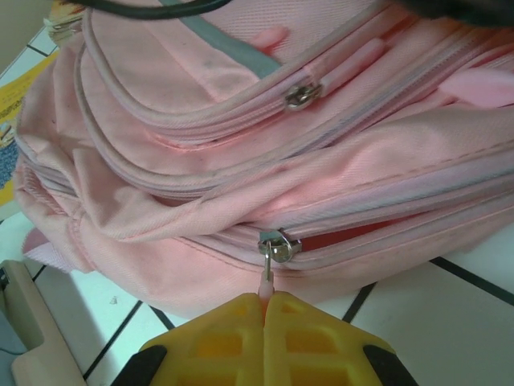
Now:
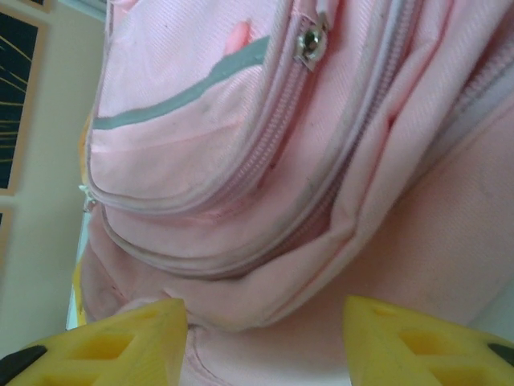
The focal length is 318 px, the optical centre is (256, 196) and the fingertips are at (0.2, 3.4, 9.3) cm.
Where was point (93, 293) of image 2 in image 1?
[31, 116]
